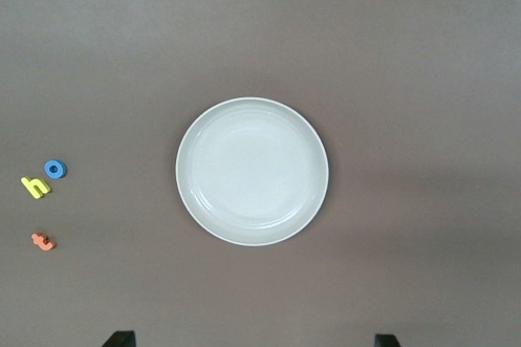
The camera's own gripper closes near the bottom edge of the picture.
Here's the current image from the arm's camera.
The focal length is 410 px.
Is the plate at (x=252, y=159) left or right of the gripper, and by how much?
Left: 1.2 in
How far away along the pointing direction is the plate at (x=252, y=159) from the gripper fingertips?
15.3 in
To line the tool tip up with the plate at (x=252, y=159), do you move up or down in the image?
Up
